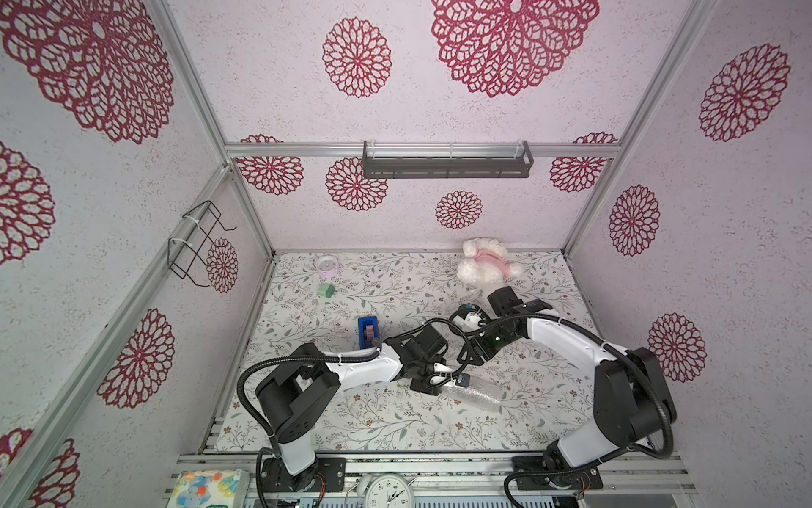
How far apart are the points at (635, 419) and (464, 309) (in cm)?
42.6
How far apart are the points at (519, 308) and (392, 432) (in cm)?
46.2
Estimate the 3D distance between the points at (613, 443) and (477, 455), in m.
0.390
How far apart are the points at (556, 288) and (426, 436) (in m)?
0.693
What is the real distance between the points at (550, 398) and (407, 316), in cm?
48.1
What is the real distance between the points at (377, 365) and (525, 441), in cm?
49.8
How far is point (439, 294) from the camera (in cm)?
111.2
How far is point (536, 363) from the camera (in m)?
0.948
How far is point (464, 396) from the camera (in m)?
0.829
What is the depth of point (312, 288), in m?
1.127
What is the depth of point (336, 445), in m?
0.802
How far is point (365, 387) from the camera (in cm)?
89.6
